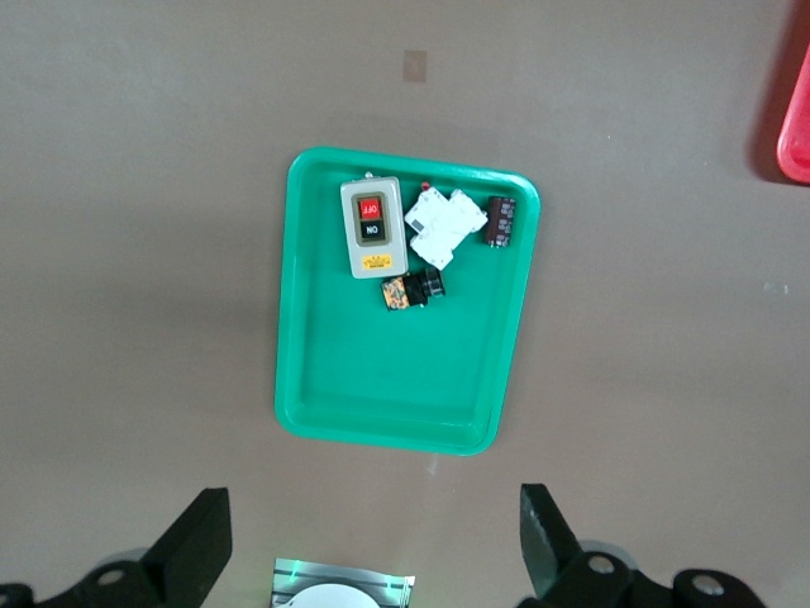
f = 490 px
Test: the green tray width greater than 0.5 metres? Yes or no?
no
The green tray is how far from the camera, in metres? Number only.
0.587
